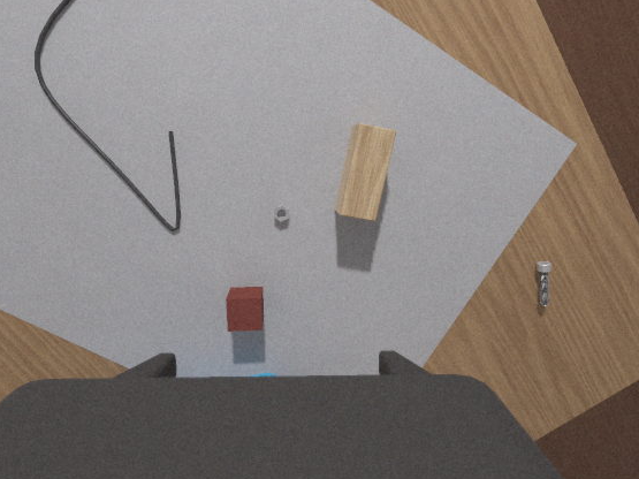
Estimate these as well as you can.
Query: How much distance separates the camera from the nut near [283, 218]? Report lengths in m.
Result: Close to 0.353 metres.
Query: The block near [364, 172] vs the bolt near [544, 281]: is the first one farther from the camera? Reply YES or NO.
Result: NO.
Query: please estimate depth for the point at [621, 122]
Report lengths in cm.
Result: Roughly 114.8 centimetres.
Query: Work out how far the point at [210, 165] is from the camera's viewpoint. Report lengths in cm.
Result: The depth is 34.4 centimetres.
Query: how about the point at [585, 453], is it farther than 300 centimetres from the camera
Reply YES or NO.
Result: NO.
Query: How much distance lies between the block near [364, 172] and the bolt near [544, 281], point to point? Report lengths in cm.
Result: Around 21.6 centimetres, point to point.
